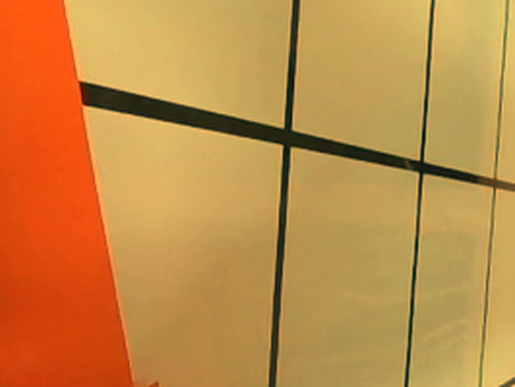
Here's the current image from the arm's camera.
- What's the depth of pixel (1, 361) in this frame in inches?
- Roughly 4.4 in
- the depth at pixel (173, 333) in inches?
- Roughly 6.1 in
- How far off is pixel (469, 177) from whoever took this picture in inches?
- Roughly 13.1 in
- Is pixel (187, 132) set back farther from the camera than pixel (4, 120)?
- Yes
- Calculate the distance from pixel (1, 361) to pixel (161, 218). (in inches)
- Roughly 1.9 in
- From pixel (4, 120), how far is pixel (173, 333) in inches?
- Roughly 2.5 in
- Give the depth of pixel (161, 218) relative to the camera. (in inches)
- Roughly 5.9 in
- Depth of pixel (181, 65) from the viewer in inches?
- Roughly 6.1 in
